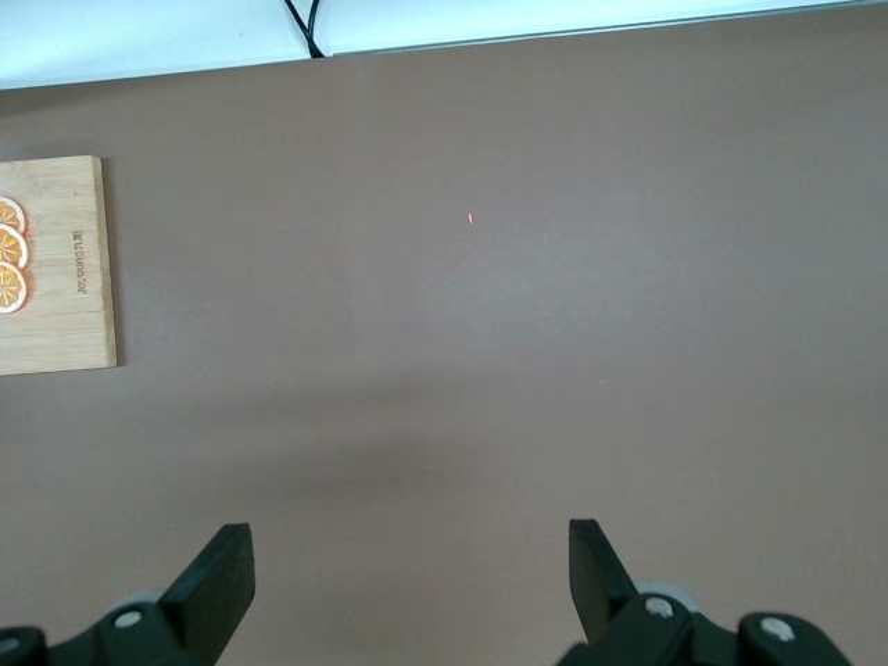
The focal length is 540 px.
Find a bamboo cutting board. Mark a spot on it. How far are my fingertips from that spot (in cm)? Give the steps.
Where the fingertips would meet: at (412, 530), depth ≈ 16.4 cm
Bamboo cutting board: at (57, 315), depth ≈ 59.8 cm
Forward = object depth − fingertip depth = 59.8 − 16.4 = 43.4 cm
Right of the fingertips ≈ -42.8 cm
Down from the fingertips ≈ -8.2 cm
Distance = √(forward² + right² + down²) = √(43.4² + (-42.8)² + (-8.2)²) = 61.5 cm
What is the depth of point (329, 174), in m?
0.596
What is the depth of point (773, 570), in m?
0.590
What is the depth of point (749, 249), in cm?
58.0
